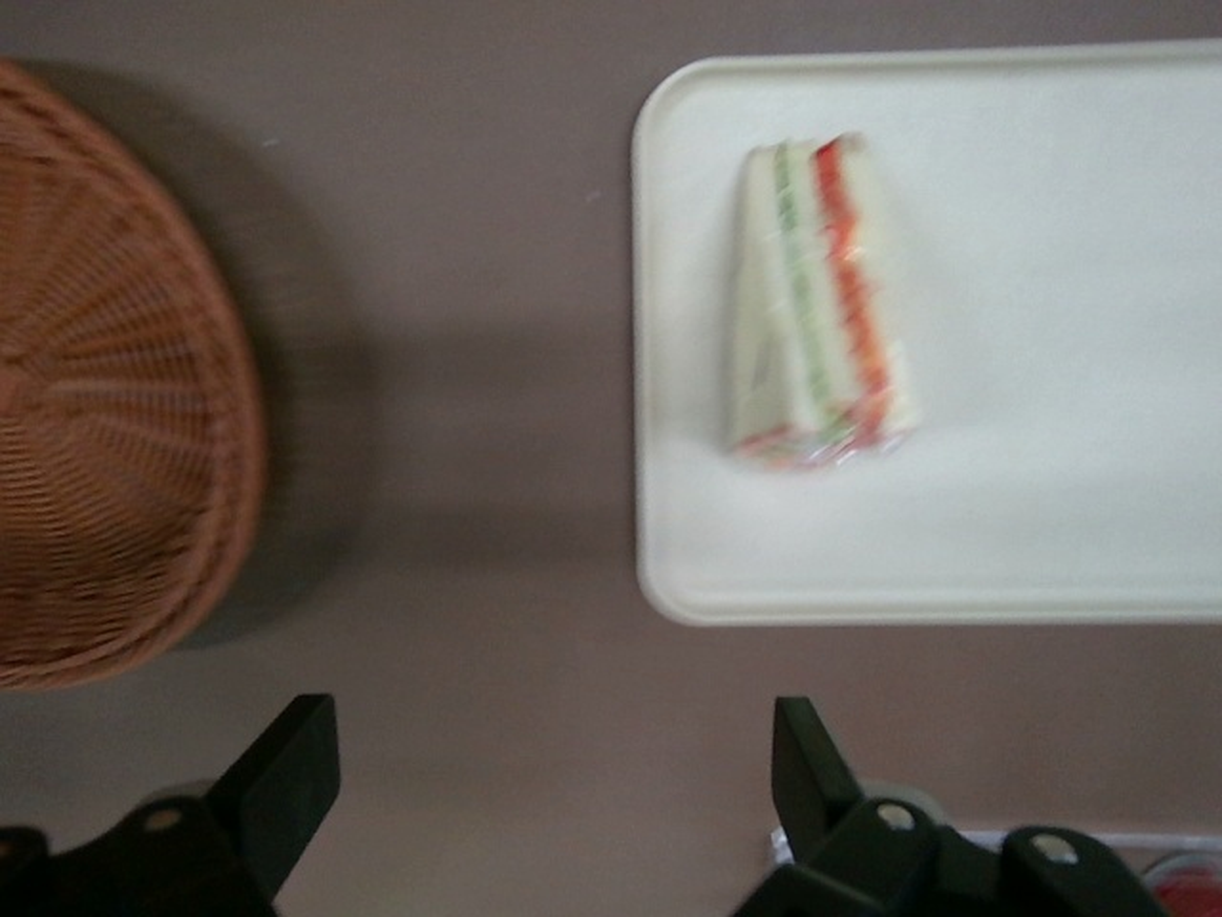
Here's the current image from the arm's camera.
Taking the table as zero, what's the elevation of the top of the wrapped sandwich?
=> about 5.8 cm
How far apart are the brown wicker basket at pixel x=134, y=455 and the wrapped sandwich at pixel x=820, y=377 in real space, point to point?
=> about 33.0 cm
